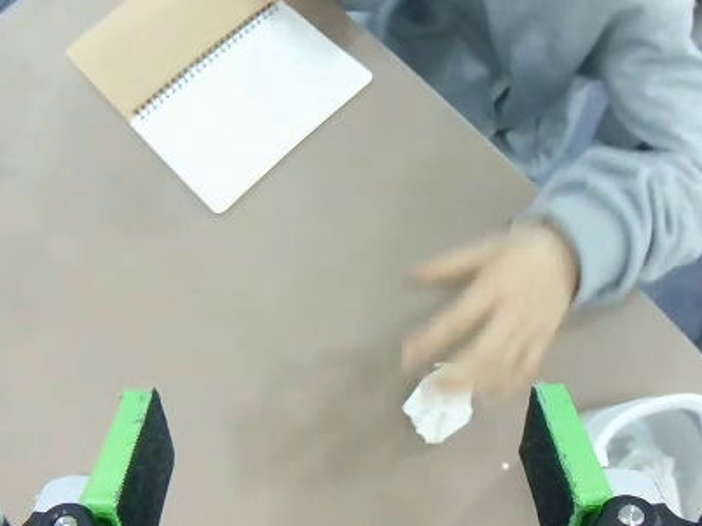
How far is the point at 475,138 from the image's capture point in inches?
24.24

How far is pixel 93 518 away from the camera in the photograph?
102 millimetres

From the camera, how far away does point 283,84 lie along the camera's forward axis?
627 mm

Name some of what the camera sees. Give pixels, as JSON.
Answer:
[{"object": "ball", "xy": [440, 411]}]

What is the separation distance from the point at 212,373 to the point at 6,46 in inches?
18.21

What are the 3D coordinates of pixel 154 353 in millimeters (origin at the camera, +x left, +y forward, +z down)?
(178, 554, 82)

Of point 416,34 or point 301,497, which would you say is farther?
point 416,34

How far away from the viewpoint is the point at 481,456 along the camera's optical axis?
53.0cm

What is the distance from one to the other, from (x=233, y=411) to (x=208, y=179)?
0.719ft

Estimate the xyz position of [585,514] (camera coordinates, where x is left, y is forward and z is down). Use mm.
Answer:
(-42, 104, 46)

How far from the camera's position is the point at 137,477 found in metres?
0.119

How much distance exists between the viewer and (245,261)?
57.8 cm

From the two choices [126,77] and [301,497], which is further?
[126,77]

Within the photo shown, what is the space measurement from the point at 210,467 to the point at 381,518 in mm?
153

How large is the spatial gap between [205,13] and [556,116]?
0.443m

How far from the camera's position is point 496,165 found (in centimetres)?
60.8

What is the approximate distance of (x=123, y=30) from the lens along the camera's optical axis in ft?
2.121
